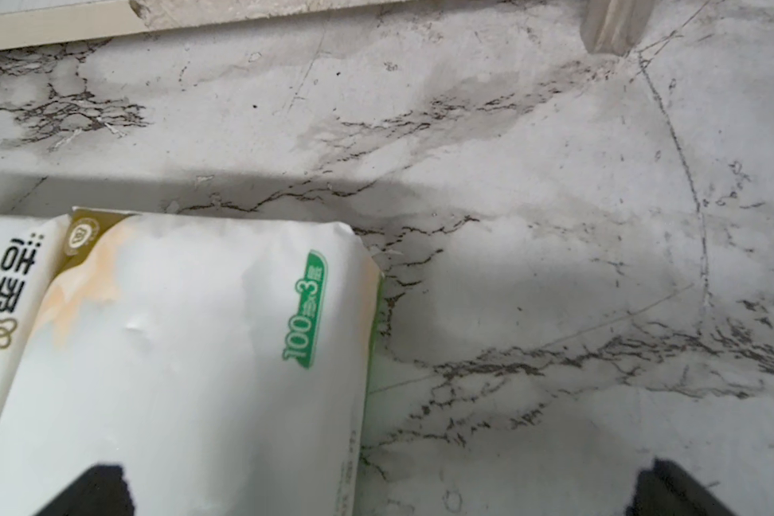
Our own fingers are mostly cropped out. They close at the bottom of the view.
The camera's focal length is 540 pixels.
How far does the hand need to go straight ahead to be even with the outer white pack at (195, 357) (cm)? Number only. 3.9
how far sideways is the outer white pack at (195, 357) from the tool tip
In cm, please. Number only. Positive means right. -4.7
